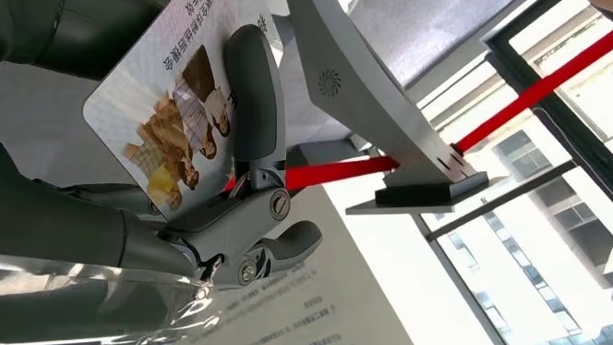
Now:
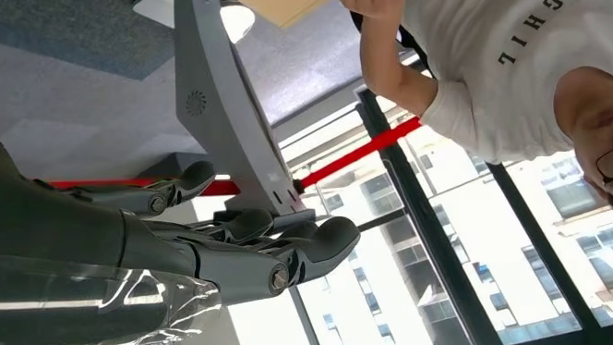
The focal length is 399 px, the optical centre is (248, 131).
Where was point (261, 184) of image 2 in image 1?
[423, 152]
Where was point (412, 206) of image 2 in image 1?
[585, 157]
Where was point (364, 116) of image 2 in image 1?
[497, 65]
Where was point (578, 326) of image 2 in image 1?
out of view
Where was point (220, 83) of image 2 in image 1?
[351, 56]
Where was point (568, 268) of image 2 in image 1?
out of view
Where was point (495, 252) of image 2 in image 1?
out of view
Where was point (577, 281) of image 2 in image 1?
out of view
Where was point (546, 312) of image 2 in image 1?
out of view
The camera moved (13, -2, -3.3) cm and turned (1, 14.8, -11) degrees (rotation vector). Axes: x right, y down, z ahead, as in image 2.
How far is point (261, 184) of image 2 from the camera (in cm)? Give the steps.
Match in image 1: (423, 152)
Lens distortion: small
Corrected for the turn = (423, 152) rotated by (-1, -14.8, 11) degrees = (304, 178)
Shift in x = 304 - 261 = 43 px
Pixels from centre = 304 - 248 = 56 px
Depth = (focal length · move right - pixels from centre · move ahead) / shift = (399 · 13 - 56 · (-3.3)) / 43 = (5187 - (-184.8)) / 43 = 5371.8 / 43 = 124.9 cm
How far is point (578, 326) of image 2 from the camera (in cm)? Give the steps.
Match in image 1: out of view, so can't triangulate
Estimated depth ≈ 257.5 cm
